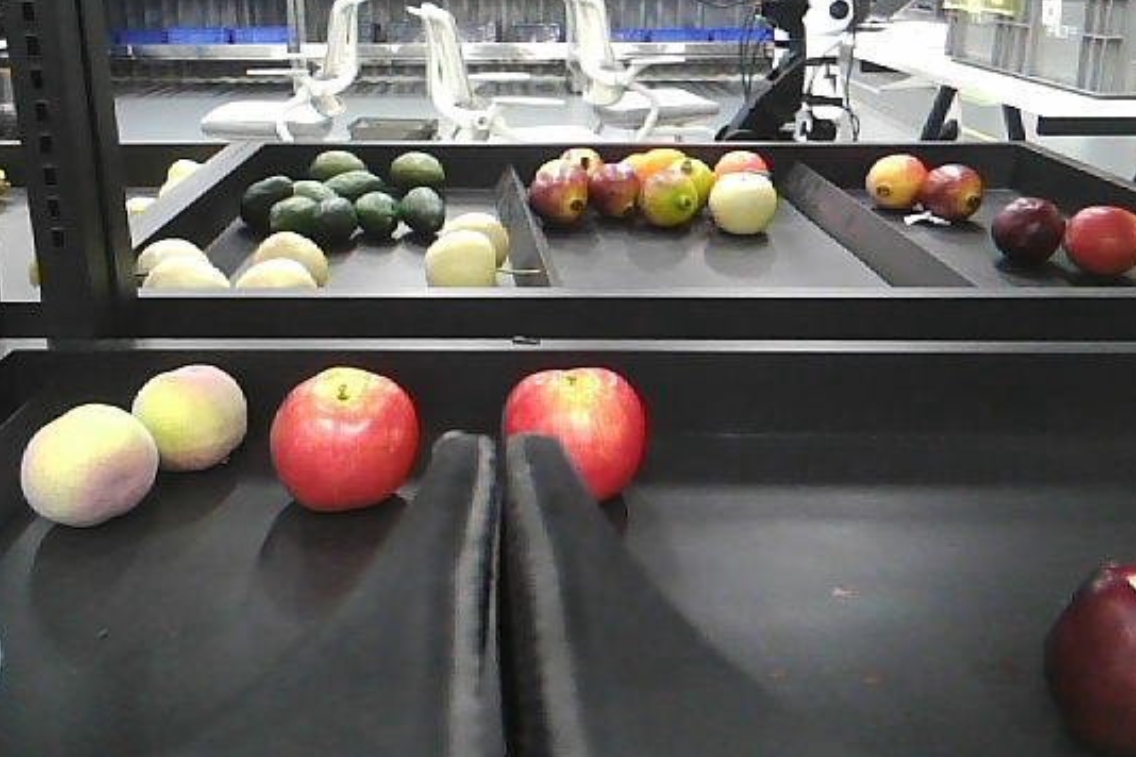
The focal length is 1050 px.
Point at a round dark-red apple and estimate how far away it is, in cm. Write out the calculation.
Position in the image: (590, 409)
Edges: (524, 380), (642, 460)
Span in pixels = sqrt((642 - 524)^2 + (460 - 380)^2) = 143 px
Physical span ≈ 9.5 cm
Distance = focal length * physical span / span in pixels = 1050 * 9.5 / 143 = 69.8 cm
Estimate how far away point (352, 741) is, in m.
0.063
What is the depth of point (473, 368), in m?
0.805
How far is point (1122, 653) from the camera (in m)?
0.466
